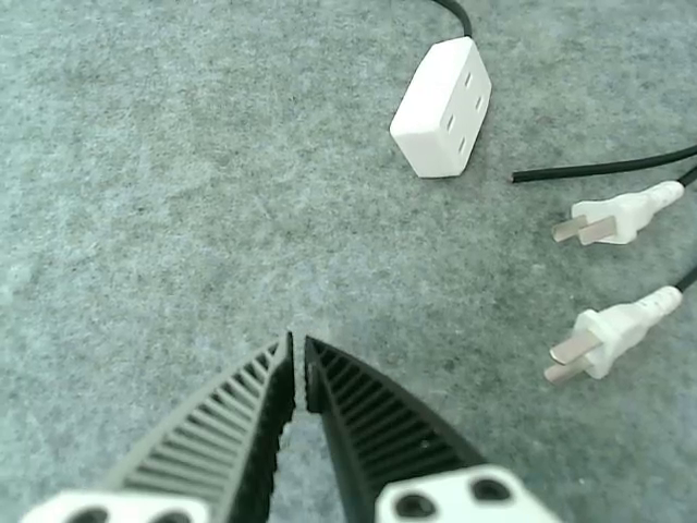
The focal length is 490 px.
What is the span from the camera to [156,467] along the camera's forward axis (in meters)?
0.086

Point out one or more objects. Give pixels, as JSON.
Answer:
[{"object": "three-way socket", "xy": [442, 108]}]

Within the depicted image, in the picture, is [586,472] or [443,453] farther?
[586,472]

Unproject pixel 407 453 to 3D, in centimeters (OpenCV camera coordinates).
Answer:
(1.2, 3.4, 8.5)

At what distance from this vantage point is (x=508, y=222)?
0.174 meters

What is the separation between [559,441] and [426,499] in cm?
10.1

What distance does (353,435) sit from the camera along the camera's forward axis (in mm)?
90

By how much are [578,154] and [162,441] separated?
0.166 m

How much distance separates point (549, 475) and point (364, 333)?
7.1cm

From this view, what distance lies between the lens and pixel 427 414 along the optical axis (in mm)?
96

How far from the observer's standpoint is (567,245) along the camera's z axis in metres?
0.171

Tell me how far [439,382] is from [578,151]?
0.098 meters

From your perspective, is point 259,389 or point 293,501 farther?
point 293,501

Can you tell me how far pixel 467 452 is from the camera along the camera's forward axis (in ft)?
0.282

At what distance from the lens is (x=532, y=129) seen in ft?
0.606

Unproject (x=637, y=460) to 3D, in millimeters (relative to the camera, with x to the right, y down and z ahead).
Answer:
(92, 62, 153)

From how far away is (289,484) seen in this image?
15.1cm
